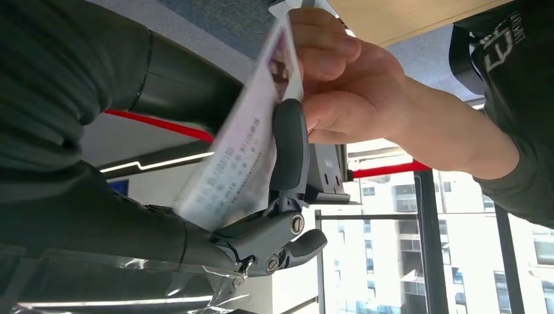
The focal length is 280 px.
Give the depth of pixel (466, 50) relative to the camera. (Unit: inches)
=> 32.8 in.
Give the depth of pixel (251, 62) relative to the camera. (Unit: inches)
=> 83.0 in.
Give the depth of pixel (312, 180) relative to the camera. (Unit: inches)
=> 46.5 in.
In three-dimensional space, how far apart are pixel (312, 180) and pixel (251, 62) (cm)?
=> 128.1 cm.
